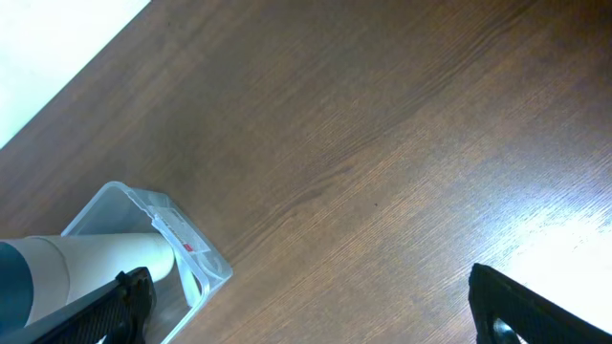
Input: Tell me the sideways offset of the container seen at x=126, y=209 relative to the end effector. Report lengths in centimeters.
Output: 24.5 centimetres to the left, approximately.
Input: How far forward, along the gripper's axis, is the container seen at x=126, y=209 from the tips of the jaws, in centimeters?
Output: The container seen at x=126, y=209: 29.0 centimetres.
